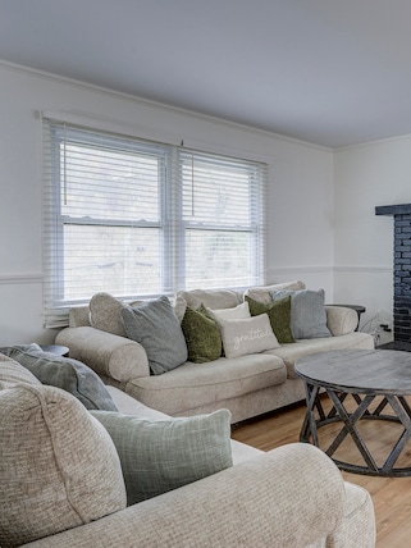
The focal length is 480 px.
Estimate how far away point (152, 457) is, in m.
1.13
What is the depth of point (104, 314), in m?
3.19
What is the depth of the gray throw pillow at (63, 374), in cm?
157.6
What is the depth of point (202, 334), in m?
3.27
